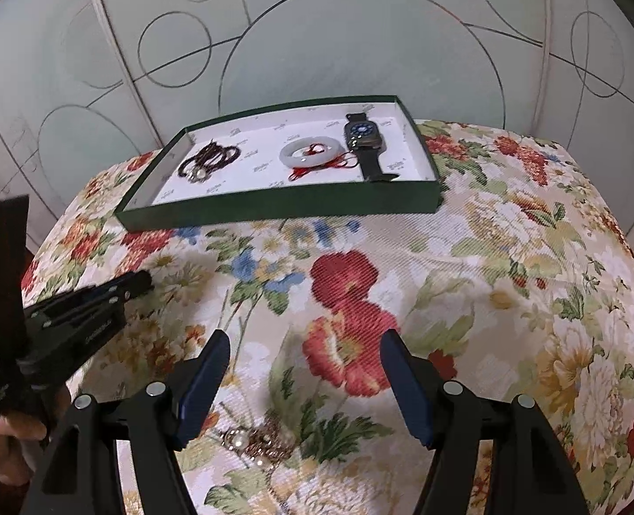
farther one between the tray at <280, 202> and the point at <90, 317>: the tray at <280, 202>
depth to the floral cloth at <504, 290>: 16 centimetres
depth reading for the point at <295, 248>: 21 centimetres
